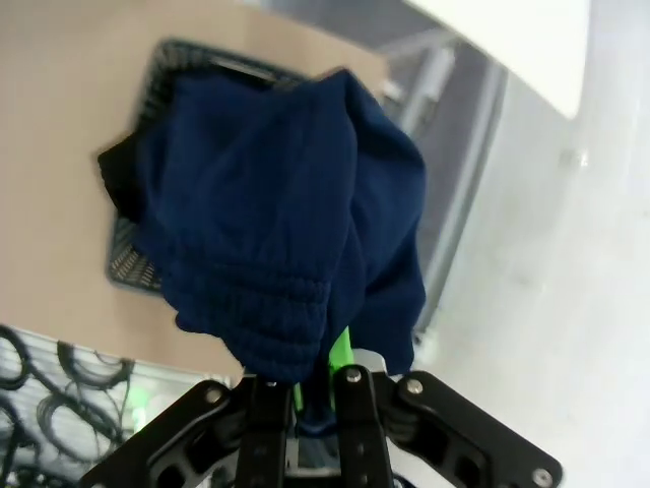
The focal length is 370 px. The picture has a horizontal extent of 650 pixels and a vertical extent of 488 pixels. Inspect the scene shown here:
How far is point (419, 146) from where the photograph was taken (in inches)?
63.33

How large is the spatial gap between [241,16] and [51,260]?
0.477m

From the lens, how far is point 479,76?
161.0 centimetres

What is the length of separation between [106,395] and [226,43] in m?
0.763

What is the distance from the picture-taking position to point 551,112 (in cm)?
131.9

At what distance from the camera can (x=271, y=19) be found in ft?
1.579

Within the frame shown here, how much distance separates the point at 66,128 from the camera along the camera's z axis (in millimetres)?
431

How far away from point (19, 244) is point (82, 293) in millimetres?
138

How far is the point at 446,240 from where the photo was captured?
1.789 m

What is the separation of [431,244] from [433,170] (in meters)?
0.365

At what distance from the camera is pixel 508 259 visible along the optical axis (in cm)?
144.8

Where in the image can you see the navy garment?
(274, 214)

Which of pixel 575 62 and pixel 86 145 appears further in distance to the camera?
pixel 575 62

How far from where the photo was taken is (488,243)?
62.38 inches

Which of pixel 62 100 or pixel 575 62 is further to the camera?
pixel 575 62

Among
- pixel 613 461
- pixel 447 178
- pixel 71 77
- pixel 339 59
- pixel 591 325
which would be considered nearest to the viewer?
pixel 71 77

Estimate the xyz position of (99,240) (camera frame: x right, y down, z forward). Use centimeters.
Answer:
(-34.3, -2.3, 49.4)

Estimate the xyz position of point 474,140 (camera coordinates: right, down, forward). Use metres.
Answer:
(0.754, -0.572, 1.692)
